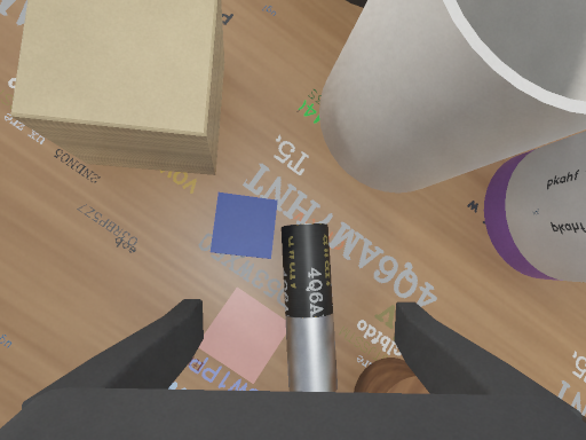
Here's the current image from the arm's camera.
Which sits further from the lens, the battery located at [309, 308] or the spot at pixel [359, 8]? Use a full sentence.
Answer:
Of the spot at pixel [359, 8] and the battery located at [309, 308], the one farther from the camera is the spot at pixel [359, 8].
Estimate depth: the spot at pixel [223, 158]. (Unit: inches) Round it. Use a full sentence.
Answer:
Seen from the camera, the spot at pixel [223, 158] lies at a depth of 7 inches.
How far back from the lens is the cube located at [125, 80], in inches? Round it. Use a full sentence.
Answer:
Looking through the camera, the cube located at [125, 80] is about 4 inches away.
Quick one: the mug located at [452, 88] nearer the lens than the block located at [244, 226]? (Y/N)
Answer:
Y
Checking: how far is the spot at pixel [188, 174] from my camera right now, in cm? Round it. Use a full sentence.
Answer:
The depth of the spot at pixel [188, 174] is 16 centimeters.
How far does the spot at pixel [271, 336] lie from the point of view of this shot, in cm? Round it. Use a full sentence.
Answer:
The spot at pixel [271, 336] is at a depth of 16 centimeters.
